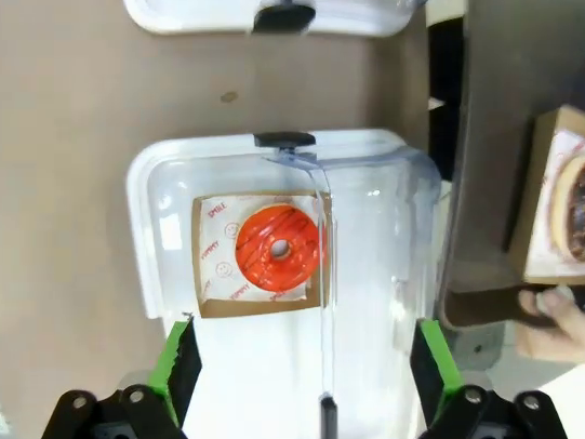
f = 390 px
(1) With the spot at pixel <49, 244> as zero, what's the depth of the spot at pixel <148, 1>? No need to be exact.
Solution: -0.05 metres
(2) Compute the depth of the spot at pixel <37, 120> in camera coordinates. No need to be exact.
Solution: 0.33 metres
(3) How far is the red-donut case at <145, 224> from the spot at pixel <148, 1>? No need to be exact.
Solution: 0.22 metres
